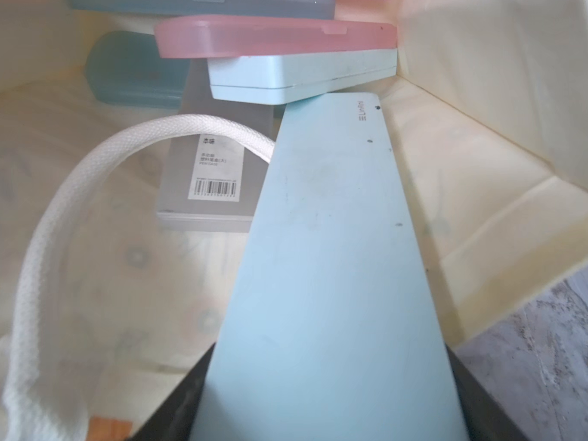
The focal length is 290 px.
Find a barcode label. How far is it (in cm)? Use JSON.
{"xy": [212, 176], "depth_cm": 17.3}
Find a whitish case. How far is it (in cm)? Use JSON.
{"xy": [302, 78], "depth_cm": 16.5}
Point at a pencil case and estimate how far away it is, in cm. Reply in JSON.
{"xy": [324, 225], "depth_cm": 11.2}
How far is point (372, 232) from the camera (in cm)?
10.9
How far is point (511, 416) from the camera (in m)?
0.245
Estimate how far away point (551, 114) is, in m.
0.084
